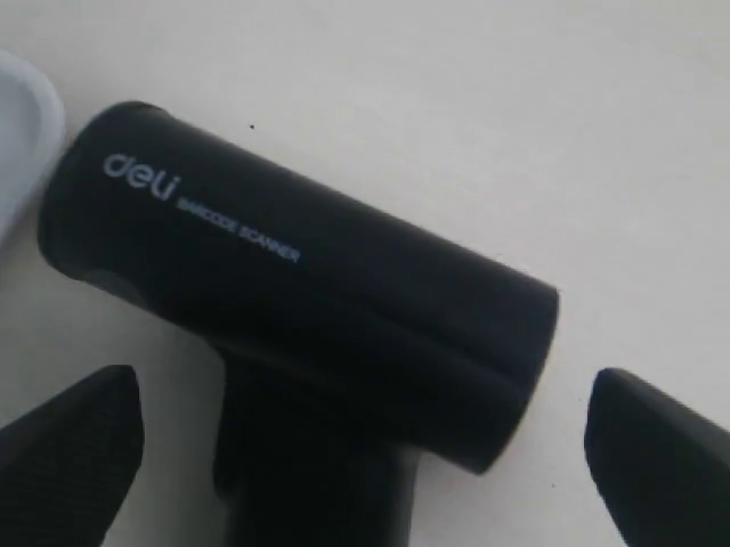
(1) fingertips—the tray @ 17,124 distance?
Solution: approximately 17.3 centimetres
